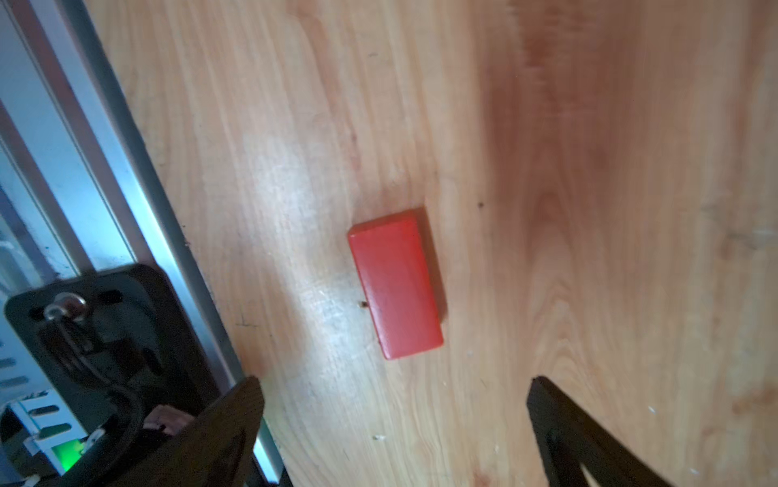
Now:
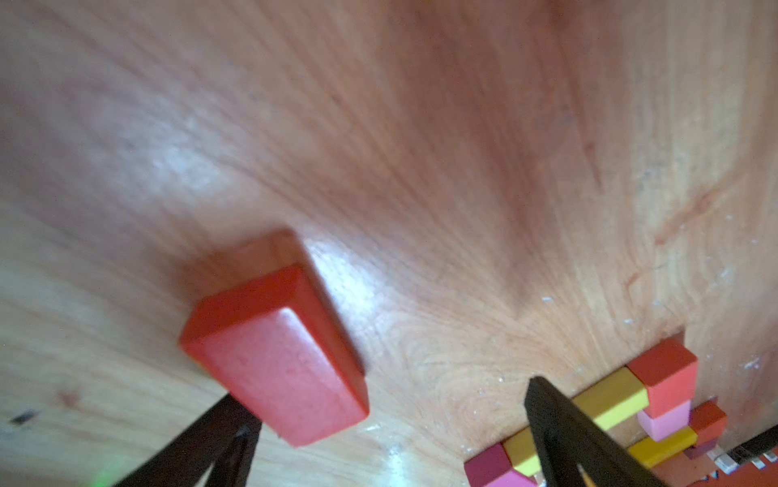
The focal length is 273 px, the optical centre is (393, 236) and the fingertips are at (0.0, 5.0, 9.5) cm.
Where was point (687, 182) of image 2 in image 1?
[763, 375]
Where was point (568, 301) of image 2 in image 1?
[664, 422]
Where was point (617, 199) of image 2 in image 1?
[719, 359]
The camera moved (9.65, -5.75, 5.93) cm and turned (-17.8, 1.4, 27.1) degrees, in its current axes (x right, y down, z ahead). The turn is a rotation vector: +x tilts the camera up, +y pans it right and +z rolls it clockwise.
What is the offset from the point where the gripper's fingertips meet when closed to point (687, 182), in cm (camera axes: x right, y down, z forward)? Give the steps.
Same point in image 1: (763, 375)
Lens distortion: small, but non-square pixels can throw off triangulation
Depth by eye ≈ 9.7 cm
Right of the camera = (x − centre x) × depth / focal length = (687 − 393) × 9.7 / 273 = 10.4 cm
Down from the camera = (y − centre y) × depth / focal length = (182 − 236) × 9.7 / 273 = -1.9 cm
From the fingertips = (right, down, depth) − fingertips = (10.4, -1.9, 9.7) − (0.0, 5.0, 9.5) = (10.4, -6.9, 0.2) cm
Between the fingers? no
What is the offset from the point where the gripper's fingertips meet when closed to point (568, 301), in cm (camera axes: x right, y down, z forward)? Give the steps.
Same point in image 1: (664, 422)
Lens distortion: small, but non-square pixels can throw off triangulation
Depth by eye ≈ 11.6 cm
Right of the camera ≈ 7.5 cm
Down from the camera ≈ 2.6 cm
From the fingertips = (right, down, depth) − fingertips = (7.5, 2.6, 11.6) − (0.0, 5.0, 9.5) = (7.5, -2.4, 2.1) cm
Between the fingers? no
